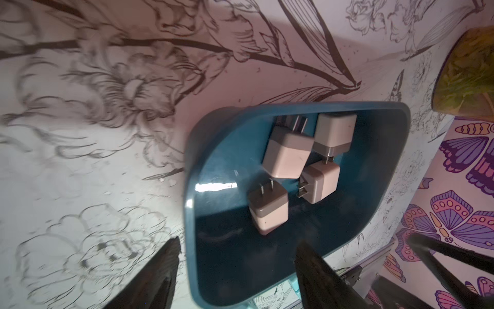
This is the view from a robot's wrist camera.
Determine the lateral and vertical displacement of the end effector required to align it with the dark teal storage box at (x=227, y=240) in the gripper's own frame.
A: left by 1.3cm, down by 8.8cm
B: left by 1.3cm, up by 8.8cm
A: left by 1.3cm, down by 8.8cm
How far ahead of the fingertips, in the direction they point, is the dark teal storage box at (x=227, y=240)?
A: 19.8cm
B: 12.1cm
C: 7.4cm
C: 7.4cm
